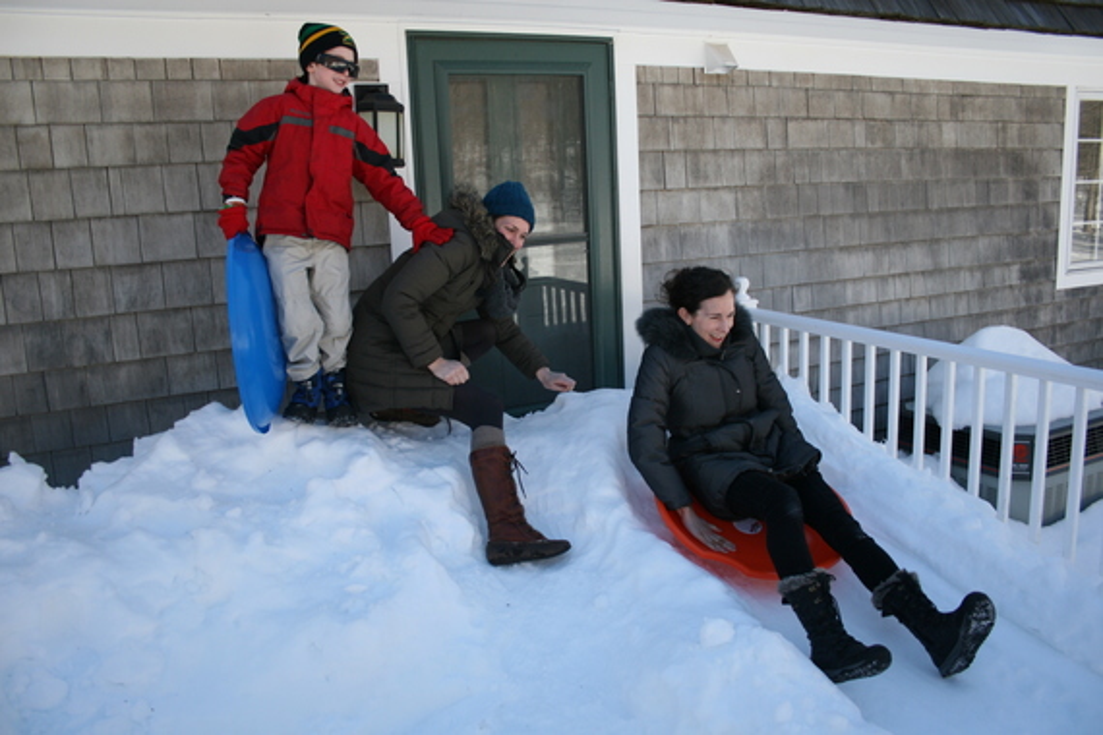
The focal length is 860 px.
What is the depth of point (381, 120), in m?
3.71
